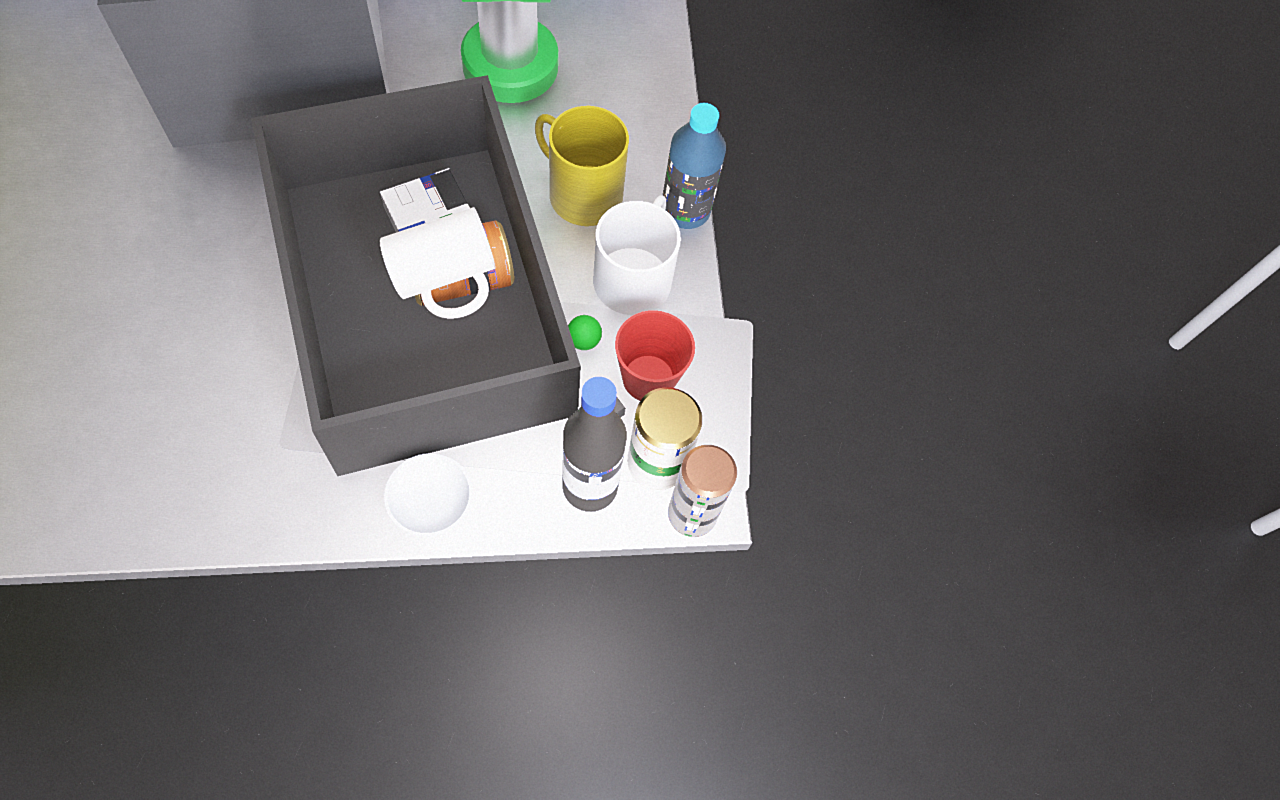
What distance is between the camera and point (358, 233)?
3.814 feet

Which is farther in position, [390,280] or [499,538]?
[390,280]

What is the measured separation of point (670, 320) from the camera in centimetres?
106.6

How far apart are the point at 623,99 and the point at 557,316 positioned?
1.363ft

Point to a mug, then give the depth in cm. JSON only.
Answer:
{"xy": [440, 259], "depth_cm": 100.5}

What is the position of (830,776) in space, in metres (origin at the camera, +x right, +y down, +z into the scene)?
(0.298, 0.588, 1.564)

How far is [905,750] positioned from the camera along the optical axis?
158.9cm

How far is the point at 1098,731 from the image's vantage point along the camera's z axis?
1.62 metres

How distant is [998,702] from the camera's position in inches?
64.26

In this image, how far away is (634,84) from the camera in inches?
50.97

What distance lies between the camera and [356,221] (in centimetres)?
116.9

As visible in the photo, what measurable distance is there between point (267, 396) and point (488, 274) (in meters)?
0.27

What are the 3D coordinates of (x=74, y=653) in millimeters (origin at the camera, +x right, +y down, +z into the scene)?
(-878, 393, 1553)

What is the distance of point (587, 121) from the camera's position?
45.51 inches

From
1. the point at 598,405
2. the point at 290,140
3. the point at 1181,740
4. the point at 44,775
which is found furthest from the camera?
the point at 1181,740

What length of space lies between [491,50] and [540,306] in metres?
0.35

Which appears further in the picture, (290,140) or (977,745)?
(977,745)

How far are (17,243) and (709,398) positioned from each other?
0.80 m
